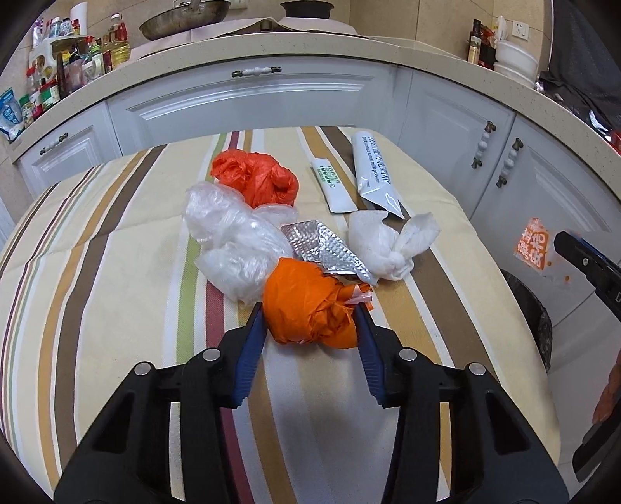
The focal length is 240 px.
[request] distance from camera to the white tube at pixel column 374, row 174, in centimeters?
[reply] 21.1 cm
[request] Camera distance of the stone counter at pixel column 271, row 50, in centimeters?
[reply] 40.3 cm
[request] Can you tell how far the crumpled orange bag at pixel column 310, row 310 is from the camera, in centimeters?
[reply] 9.6 cm
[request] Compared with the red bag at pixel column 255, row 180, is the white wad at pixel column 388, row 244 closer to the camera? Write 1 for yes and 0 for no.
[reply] 1
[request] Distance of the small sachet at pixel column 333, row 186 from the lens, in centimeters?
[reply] 21.4 cm
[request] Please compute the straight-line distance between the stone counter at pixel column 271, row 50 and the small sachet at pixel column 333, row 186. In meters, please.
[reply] 0.458 m
